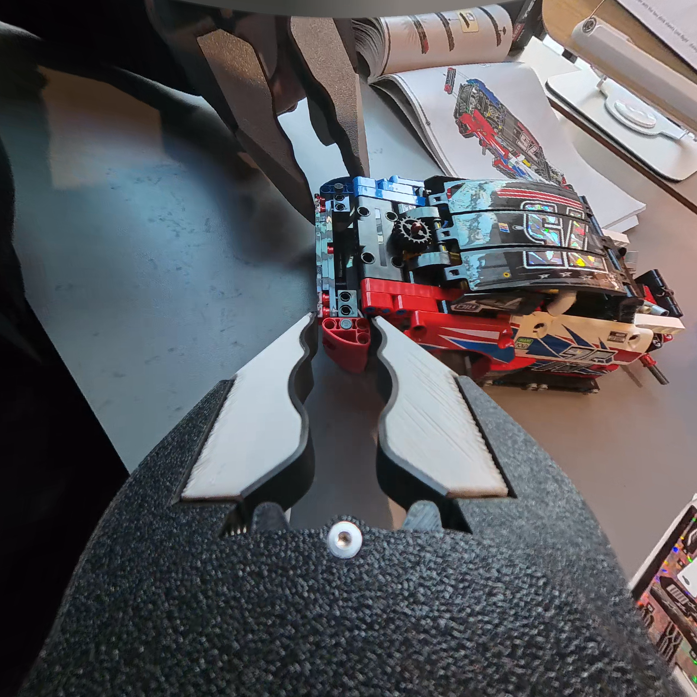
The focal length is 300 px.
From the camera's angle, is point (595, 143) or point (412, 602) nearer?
point (412, 602)

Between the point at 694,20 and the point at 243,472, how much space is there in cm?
54.8

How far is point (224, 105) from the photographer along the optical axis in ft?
0.521

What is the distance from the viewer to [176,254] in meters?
0.188

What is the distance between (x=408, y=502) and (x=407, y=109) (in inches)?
14.10

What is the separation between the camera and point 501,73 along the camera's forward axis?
335mm

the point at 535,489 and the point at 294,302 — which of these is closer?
the point at 535,489

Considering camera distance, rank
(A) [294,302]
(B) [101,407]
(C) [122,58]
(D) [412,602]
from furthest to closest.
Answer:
1. (C) [122,58]
2. (A) [294,302]
3. (B) [101,407]
4. (D) [412,602]

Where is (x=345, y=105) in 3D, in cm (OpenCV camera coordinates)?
(-0.2, -13.9, 17.1)

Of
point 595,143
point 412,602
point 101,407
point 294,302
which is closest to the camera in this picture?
point 412,602

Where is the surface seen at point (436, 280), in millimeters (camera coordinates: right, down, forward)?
(46, -35, 156)

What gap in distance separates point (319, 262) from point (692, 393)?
0.296 m

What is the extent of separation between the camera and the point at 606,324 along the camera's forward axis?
16.6cm

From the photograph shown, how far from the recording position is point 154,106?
0.239 meters

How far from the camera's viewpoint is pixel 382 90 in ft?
1.062

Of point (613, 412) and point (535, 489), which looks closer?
point (535, 489)

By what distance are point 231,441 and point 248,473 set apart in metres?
0.011

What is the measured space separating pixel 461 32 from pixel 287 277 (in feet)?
1.164

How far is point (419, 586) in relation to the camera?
0.152 feet

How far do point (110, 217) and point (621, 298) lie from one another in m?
0.304

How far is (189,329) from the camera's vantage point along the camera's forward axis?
169mm

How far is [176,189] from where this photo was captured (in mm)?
209

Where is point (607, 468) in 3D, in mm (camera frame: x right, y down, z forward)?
(160, 75, 187)
